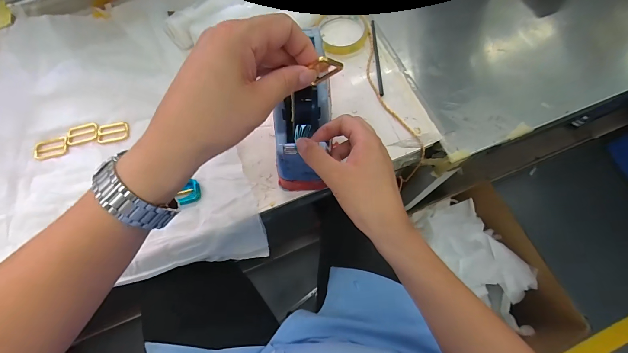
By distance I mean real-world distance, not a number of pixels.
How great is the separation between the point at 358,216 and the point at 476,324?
0.15m

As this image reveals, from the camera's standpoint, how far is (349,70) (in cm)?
46.7

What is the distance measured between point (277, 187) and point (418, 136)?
21.7 centimetres

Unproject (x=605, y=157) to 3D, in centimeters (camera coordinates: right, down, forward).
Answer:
(123.9, -8.2, 122.5)

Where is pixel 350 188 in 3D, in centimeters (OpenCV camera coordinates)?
(3.5, 1.1, 27.5)

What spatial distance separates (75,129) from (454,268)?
926 millimetres

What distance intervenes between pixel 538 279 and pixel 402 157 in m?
0.65

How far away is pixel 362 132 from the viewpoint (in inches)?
11.90

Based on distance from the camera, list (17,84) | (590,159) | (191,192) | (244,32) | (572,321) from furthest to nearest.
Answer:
(590,159) → (572,321) → (17,84) → (191,192) → (244,32)

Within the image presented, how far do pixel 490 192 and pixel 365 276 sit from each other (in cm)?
57.8

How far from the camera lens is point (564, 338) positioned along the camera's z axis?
2.362 ft

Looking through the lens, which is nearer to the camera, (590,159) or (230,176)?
(230,176)

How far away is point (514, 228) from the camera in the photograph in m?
0.79

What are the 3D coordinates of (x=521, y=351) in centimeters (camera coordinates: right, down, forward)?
(19.5, 16.5, 27.1)

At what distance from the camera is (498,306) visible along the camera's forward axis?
2.665 feet

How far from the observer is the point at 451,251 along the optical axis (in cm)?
79.3

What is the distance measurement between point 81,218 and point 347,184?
0.22 meters

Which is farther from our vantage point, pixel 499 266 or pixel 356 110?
pixel 499 266

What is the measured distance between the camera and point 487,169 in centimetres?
104.2

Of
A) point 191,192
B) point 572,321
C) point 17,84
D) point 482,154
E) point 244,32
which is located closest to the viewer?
point 244,32

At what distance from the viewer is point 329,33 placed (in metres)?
0.49

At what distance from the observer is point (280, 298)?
1.06m

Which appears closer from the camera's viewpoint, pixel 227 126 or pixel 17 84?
pixel 227 126
